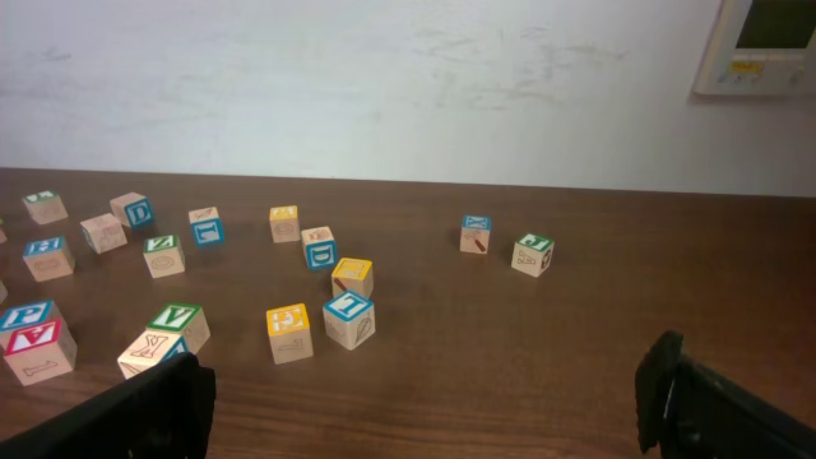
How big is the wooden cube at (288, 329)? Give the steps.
Real size ≈ 4.2 cm
Endpoints: (284, 308), (295, 360)
Size in the image = √((295 − 284)² + (360 − 308)²) = 53 px
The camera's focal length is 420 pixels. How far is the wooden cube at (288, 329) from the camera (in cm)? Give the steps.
Distance from the camera = focal length × real size / size in the image = 420 × 4.2 / 53 = 33.3 cm
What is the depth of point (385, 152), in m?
0.627
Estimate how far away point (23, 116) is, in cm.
63.9
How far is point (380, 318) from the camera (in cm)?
37.1
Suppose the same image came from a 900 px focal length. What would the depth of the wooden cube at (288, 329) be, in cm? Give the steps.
Distance from the camera = focal length × real size / size in the image = 900 × 4.2 / 53 = 71.3 cm
